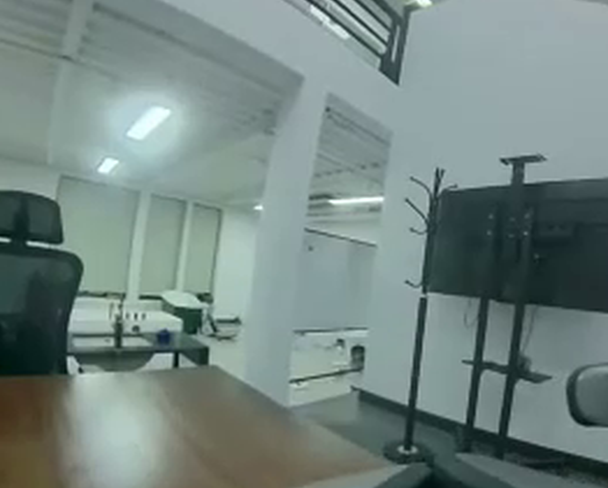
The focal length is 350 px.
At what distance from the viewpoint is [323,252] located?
3113mm

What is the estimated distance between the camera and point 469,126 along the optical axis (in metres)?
2.332

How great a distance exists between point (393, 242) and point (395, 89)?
136.4 cm

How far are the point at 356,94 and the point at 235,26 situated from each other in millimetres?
1018

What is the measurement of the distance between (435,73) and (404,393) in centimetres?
259.2

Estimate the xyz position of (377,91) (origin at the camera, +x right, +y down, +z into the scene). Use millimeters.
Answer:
(535, -1251, 2771)

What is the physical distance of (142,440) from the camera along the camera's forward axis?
0.543 metres

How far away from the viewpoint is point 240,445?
0.549 m

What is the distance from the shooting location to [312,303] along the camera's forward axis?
3.008 metres

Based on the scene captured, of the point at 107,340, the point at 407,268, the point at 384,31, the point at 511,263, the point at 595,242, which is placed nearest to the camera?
the point at 595,242

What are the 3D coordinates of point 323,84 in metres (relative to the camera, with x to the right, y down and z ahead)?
(0.095, -1.114, 2.448)

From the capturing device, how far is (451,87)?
2.534 metres

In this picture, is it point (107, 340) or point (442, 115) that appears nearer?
point (107, 340)

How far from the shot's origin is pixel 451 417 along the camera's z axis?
1985 mm

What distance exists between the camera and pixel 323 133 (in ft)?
12.647

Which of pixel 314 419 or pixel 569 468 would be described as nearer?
pixel 569 468

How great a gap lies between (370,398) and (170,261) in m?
4.485

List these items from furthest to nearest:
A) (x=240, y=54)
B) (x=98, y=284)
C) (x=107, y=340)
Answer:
1. (x=98, y=284)
2. (x=240, y=54)
3. (x=107, y=340)

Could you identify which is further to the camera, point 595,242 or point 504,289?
point 504,289

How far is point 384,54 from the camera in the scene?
308.5cm

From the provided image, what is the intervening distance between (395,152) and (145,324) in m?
3.357

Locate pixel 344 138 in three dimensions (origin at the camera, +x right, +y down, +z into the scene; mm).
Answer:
(406, -1160, 3853)

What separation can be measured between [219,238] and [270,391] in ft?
14.336
